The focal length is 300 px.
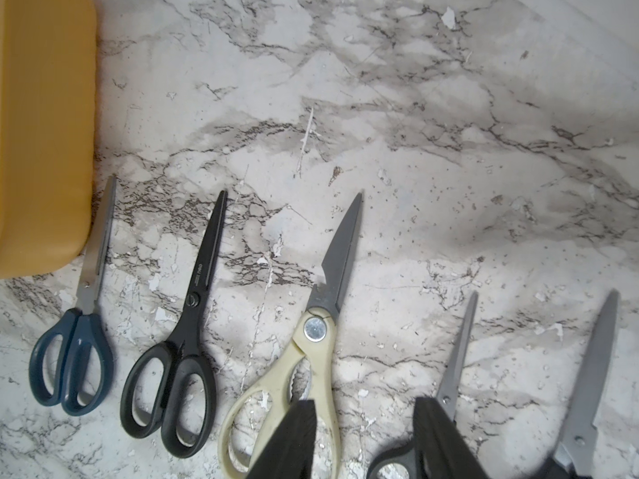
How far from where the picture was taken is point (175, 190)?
0.24 m

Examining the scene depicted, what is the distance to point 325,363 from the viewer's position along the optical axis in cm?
19.0

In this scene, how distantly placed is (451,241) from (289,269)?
11.0cm

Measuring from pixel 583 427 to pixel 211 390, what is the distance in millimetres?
232

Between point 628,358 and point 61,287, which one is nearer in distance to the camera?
point 628,358

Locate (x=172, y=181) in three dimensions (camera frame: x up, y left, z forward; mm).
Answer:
(40, 108, 241)

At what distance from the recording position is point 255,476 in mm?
64

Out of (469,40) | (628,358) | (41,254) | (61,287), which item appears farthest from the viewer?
(61,287)

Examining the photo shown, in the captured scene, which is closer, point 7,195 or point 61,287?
point 7,195

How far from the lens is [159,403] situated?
223 millimetres

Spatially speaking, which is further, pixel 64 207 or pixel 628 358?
pixel 64 207

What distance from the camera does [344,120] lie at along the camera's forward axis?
0.674ft

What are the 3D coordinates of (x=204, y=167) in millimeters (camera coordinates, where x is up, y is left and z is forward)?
(49, 82, 234)

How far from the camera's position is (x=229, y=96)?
0.759 ft

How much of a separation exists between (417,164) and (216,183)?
0.14 meters

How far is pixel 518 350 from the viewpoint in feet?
0.54

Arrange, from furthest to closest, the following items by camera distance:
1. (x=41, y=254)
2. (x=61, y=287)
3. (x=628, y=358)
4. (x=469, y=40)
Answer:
(x=61, y=287) > (x=41, y=254) > (x=469, y=40) > (x=628, y=358)

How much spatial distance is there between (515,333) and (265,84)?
22.8 centimetres

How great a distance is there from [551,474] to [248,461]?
0.19 meters

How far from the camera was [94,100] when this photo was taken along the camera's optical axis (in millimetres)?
250

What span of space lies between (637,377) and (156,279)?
31.8cm

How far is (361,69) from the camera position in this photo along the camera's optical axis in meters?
0.20

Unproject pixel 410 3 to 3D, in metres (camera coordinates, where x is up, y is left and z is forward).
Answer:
(0.146, -0.061, 0.197)
